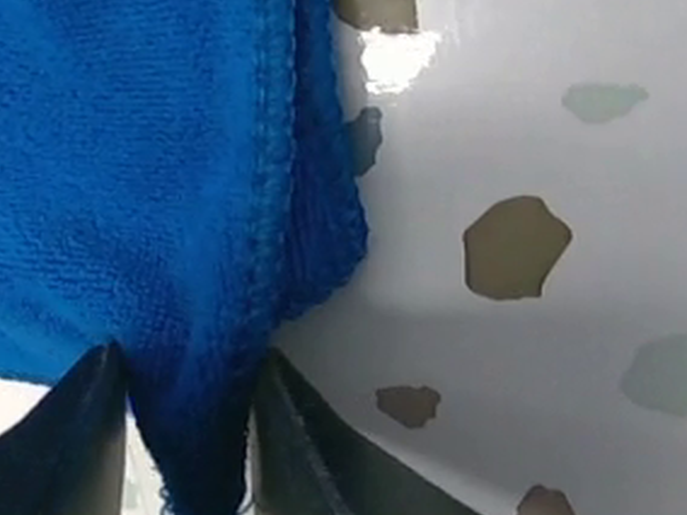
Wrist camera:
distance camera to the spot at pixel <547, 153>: 118 millimetres.
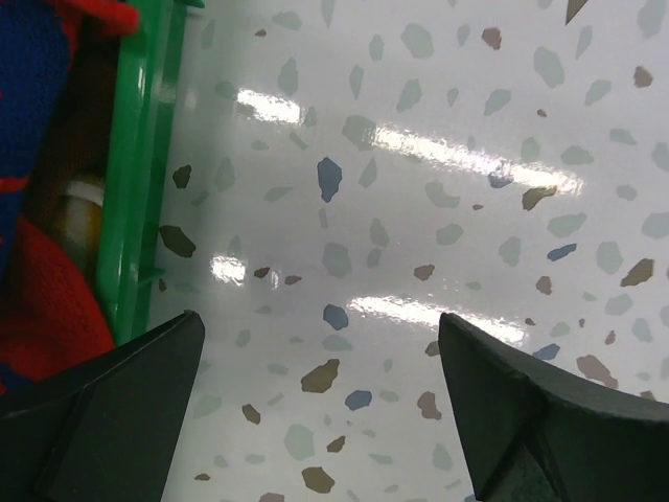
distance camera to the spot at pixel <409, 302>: 220 millimetres.
